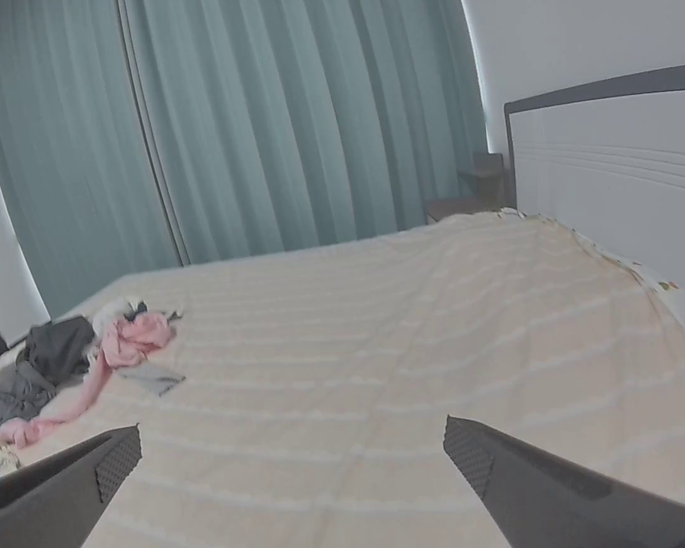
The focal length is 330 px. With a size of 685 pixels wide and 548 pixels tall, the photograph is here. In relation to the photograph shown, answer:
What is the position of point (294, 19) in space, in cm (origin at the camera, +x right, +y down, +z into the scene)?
(-18.6, -121.5, 129.7)

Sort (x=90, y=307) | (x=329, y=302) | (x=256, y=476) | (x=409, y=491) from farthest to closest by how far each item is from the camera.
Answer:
(x=90, y=307), (x=329, y=302), (x=256, y=476), (x=409, y=491)

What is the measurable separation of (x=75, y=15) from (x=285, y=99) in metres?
1.533

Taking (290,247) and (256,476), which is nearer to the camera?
(256,476)

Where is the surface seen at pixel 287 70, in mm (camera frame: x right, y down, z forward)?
(-237, -981, 1395)

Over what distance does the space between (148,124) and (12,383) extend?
1.526 metres

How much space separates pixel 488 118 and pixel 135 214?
198.9 centimetres

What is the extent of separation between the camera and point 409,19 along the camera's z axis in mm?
1304

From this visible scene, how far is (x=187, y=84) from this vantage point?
55.78 inches

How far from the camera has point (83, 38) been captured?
1286 mm

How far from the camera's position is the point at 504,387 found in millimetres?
426

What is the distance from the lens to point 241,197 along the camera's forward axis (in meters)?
1.637

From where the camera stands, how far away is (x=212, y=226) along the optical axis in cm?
170.1

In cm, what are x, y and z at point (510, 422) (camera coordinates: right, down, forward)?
(21.7, 18.4, 37.7)

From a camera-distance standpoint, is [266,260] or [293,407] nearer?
[293,407]

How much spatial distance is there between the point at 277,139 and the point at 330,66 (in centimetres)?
43.9

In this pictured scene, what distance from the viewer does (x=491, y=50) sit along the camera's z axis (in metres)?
1.144

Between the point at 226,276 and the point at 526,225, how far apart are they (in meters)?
1.065

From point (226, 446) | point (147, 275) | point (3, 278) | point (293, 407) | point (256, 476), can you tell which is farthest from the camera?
point (3, 278)

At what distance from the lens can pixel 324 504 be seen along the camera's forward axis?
13.47 inches

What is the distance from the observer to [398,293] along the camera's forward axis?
81.6 cm

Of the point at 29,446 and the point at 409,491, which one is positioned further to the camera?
the point at 29,446

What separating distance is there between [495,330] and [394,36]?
145.3 centimetres
